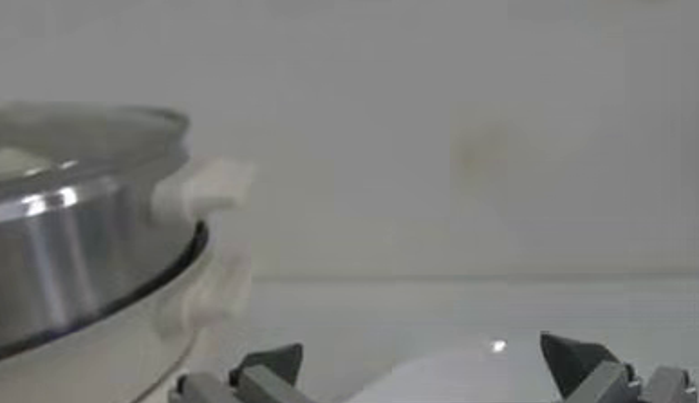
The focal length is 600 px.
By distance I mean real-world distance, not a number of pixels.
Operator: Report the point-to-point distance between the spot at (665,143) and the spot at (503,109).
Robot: 17.5 centimetres
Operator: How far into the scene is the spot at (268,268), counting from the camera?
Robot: 67.0 centimetres
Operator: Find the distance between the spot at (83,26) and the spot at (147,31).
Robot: 6.6 centimetres
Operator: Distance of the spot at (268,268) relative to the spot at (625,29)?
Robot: 44.8 centimetres
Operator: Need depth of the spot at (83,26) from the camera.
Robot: 62.7 centimetres
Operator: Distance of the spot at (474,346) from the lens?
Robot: 51.0 centimetres
